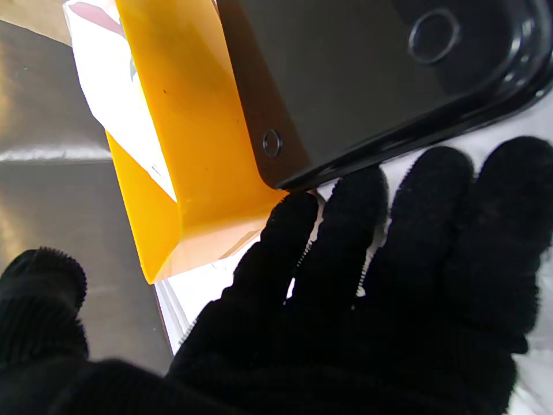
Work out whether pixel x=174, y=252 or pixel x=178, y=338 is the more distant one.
Pixel x=178, y=338.

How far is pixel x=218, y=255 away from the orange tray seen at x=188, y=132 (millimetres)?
85 millimeters.

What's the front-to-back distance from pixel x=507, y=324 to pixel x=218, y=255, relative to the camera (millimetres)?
117 millimeters.

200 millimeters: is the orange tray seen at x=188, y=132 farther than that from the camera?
No.

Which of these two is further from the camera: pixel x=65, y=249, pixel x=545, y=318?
Pixel x=65, y=249.

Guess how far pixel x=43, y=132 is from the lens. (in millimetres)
448 millimeters.

